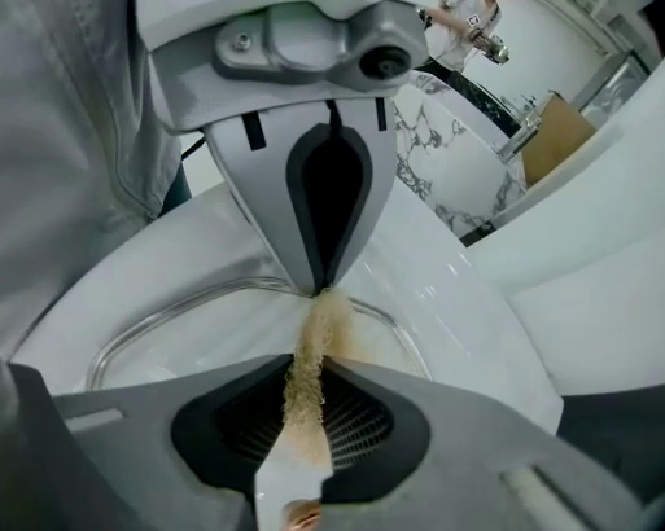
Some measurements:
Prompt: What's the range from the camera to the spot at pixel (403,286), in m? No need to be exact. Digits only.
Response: 0.17

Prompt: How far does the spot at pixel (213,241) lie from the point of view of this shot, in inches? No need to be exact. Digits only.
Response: 5

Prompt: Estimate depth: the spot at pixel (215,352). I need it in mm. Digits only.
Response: 118

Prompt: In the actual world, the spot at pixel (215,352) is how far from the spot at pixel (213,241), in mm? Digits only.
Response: 80

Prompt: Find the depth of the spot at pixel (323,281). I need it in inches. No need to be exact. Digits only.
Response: 5

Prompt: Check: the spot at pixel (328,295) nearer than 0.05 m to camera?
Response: nope

